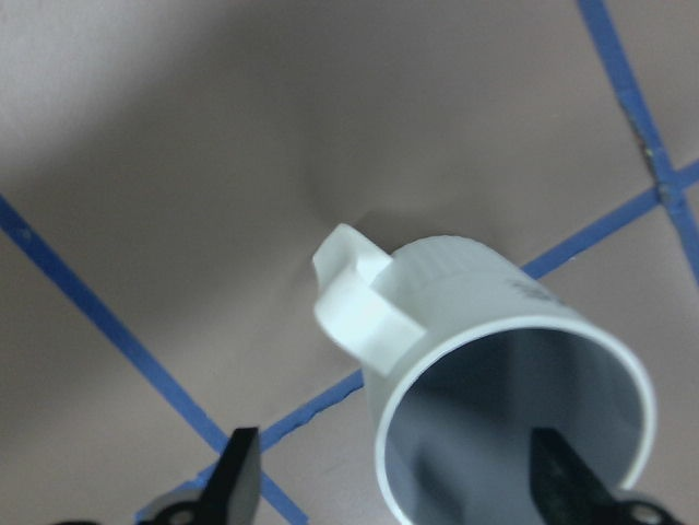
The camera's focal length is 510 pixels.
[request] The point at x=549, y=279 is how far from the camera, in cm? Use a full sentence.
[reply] The camera sees the point at x=549, y=279 at a depth of 25.7 centimeters.
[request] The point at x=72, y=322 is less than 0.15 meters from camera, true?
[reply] Nope.
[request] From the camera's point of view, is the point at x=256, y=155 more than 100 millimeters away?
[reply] Yep.
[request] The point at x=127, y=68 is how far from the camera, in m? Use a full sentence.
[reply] From the lens, the point at x=127, y=68 is about 0.206 meters away.
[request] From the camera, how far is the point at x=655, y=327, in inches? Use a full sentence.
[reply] From the viewpoint of this photo, the point at x=655, y=327 is 10.8 inches away.
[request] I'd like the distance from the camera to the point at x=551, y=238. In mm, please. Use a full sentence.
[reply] The depth of the point at x=551, y=238 is 250 millimeters.
